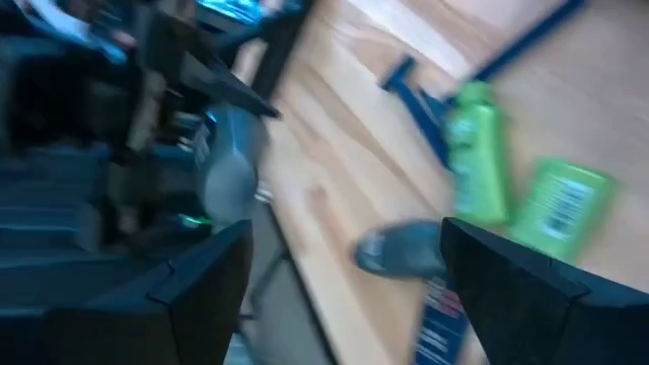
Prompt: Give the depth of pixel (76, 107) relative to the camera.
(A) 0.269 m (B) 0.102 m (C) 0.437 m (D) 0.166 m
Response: D

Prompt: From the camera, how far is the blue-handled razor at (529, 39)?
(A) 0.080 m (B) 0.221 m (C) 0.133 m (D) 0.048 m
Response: B

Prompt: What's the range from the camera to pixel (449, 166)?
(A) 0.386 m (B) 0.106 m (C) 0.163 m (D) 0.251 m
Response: D

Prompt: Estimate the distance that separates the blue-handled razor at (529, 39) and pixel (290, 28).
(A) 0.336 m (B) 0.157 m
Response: A

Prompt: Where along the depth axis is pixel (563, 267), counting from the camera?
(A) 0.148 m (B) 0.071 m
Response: B

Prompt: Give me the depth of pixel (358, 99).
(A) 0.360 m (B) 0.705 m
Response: A

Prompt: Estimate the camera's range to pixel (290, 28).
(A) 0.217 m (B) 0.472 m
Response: B

